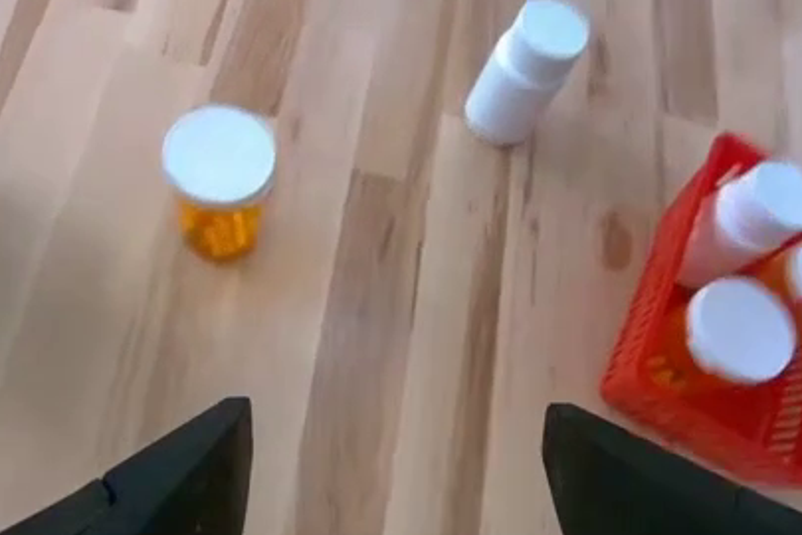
**Question:** Compared with panning right, does panning the camera left carry more or less chance of the white pill bottle near x=539, y=48 blocking the middle of the view?
[A] less [B] more
**Answer:** A

**Question:** If the white pill bottle near x=539, y=48 gets towed away from the middle of the image, which side goes first, left or right?
[A] right [B] left
**Answer:** A

